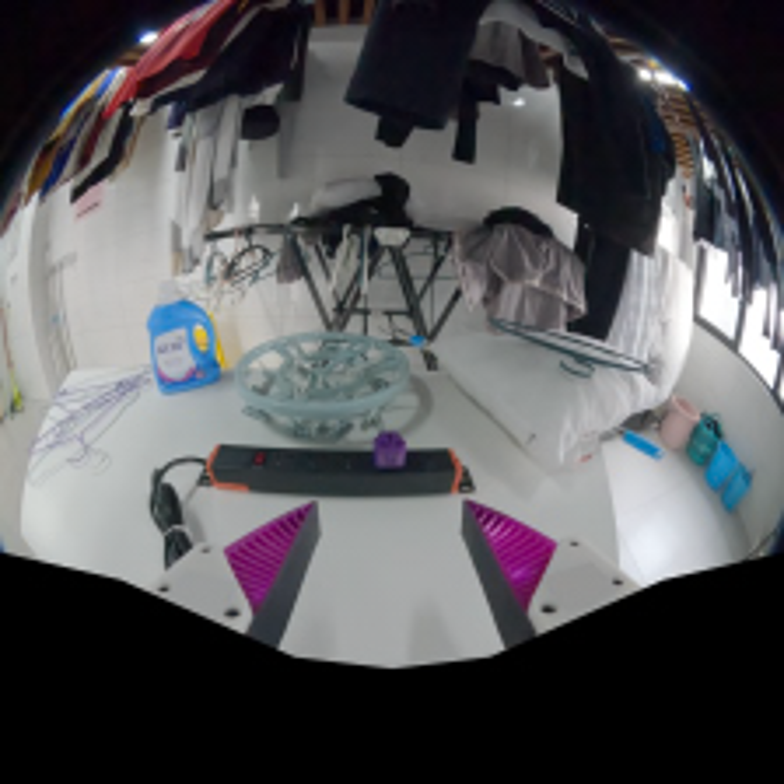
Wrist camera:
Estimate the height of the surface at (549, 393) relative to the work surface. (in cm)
11.8
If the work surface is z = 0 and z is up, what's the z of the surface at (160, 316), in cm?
16.7
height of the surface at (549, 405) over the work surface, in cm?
10.7
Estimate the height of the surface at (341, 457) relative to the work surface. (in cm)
4.1
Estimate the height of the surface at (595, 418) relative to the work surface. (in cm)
9.6
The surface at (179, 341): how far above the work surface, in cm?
11.1
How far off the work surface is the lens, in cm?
30.3
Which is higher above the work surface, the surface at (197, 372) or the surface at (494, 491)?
surface at (197, 372)
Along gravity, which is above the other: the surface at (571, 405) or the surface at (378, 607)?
surface at (571, 405)
